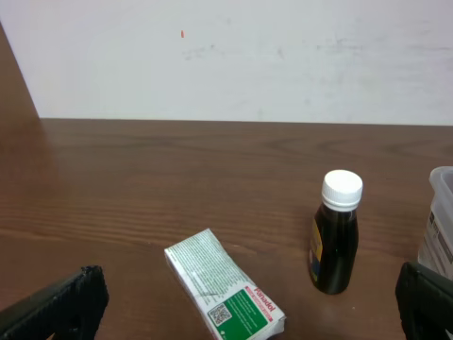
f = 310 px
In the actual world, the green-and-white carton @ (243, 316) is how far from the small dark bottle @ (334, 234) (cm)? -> Looks like 9 cm.
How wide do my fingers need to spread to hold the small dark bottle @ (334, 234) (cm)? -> Maybe 4 cm.
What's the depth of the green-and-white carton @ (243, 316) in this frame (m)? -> 0.23 m, roughly.
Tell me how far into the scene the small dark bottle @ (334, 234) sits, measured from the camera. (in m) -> The small dark bottle @ (334, 234) sits about 0.24 m away.
